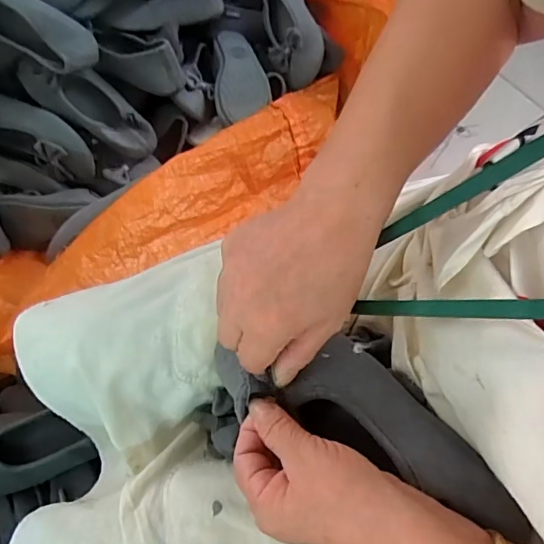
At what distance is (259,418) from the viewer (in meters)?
0.33

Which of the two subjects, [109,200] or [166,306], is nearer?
[166,306]

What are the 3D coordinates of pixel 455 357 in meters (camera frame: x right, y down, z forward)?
(0.109, 0.051, 0.302)

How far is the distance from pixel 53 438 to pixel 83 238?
0.869 feet

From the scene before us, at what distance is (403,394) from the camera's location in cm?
35.2

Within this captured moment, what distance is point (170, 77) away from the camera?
0.84 m

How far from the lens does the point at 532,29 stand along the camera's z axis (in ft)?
1.12

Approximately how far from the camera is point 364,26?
1.04 m

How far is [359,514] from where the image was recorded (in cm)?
26.6

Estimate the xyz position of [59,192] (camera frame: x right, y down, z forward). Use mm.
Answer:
(-353, -130, 838)

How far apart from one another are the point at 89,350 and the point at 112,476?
0.16 meters

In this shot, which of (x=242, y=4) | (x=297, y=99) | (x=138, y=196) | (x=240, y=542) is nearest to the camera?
(x=240, y=542)

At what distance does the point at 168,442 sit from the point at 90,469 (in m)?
0.25

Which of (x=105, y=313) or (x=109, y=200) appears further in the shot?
(x=109, y=200)

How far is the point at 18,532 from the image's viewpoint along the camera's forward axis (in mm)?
390

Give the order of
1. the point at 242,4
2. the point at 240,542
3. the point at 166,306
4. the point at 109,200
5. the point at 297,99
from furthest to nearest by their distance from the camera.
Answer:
the point at 242,4 → the point at 297,99 → the point at 109,200 → the point at 166,306 → the point at 240,542

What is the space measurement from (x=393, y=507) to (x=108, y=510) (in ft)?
0.78

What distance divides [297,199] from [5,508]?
22.28 inches

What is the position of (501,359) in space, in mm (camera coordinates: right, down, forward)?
(121, 47, 269)

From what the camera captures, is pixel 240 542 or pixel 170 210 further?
pixel 170 210

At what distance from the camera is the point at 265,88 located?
92.4 centimetres

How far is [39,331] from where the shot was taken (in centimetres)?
43.6
